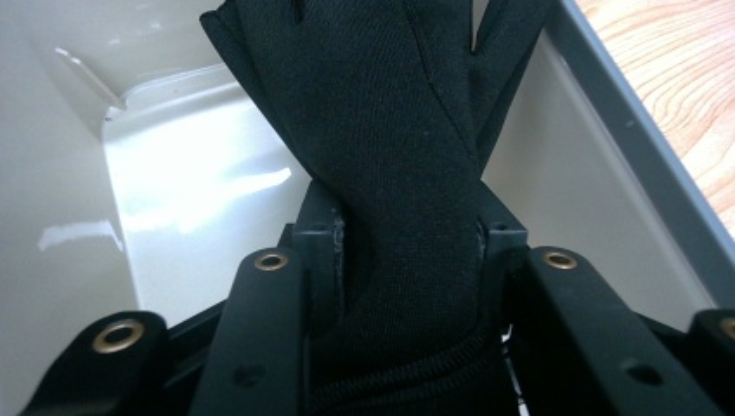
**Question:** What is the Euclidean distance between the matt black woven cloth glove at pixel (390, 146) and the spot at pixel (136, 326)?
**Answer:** Approx. 2.3 in

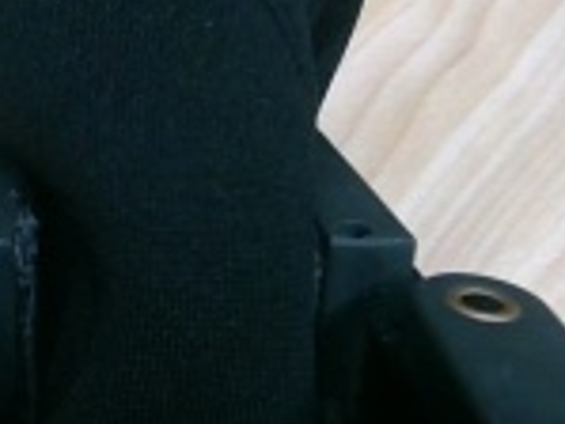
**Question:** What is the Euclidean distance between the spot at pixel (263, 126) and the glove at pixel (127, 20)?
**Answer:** Approx. 0.7 in

